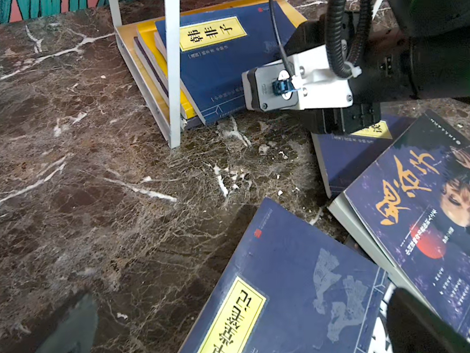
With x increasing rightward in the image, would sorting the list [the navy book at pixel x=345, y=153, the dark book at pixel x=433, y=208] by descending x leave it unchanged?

no

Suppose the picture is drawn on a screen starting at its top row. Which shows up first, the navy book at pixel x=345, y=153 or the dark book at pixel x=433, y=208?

the navy book

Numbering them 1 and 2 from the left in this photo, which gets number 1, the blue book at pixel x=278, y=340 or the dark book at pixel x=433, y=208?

the blue book

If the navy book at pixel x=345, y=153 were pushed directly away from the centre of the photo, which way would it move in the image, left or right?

right

